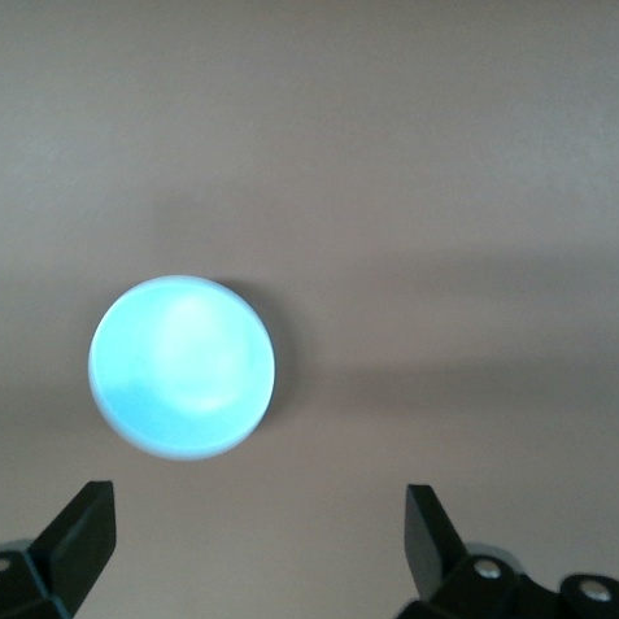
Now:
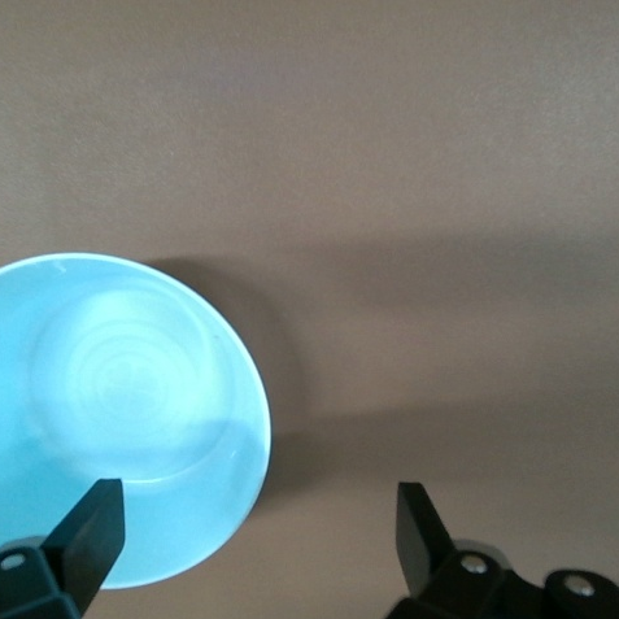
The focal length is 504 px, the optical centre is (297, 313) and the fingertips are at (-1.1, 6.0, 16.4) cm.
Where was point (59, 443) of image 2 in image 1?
[151, 379]
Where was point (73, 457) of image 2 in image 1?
[158, 387]
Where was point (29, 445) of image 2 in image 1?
[136, 380]
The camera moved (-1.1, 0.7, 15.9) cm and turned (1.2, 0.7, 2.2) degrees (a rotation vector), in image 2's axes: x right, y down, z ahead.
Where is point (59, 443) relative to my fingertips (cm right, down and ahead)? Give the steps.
Same point in image 1: (151, 379)
Lens distortion: small
With the camera's turn undone = (151, 379) rotated by (-1.2, -0.7, -2.2) degrees = (147, 396)
Disparity in x = 147 − 59 = 88 px
Pixels from centre = 147 − 297 = -150 px
Depth = (focal length × move right − pixels from centre × move ahead) / disparity = (504 × (-1.1) − (-150) × 15.9) / 88 = (-554.4 − (-2385)) / 88 = 1830.6 / 88 = 20.8 cm
Right of the camera ≈ -10.0 cm
Down from the camera ≈ 5.4 cm
From the fingertips = (right, down, depth) − fingertips = (-10.0, 5.4, 20.8) − (-1.1, 6.0, 16.4) = (-8.9, -0.6, 4.4) cm
Between the fingers? no
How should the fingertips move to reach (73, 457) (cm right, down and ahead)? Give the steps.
Same point in image 1: (158, 387)
Lens distortion: small
With the camera's turn undone = (158, 387) rotated by (-1.2, -0.7, -2.2) degrees = (154, 404)
Disparity in x = 154 − 73 = 81 px
Pixels from centre = 154 − 297 = -143 px
Depth = (focal length × move right − pixels from centre × move ahead) / disparity = (504 × (-1.1) − (-143) × 15.9) / 81 = (-554.4 − (-2273.7)) / 81 = 1719.3 / 81 = 21.2 cm
Right of the camera = (x − centre x) × depth / focal length = (73 − 297) × 21.2 / 504 = -9.4 cm
Down from the camera = (y − centre y) × depth / focal length = (457 − 313) × 21.2 / 504 = 6.1 cm
From the fingertips = (right, down, depth) − fingertips = (-9.4, 6.1, 21.2) − (-1.1, 6.0, 16.4) = (-8.3, 0.1, 4.8) cm
Between the fingers? no
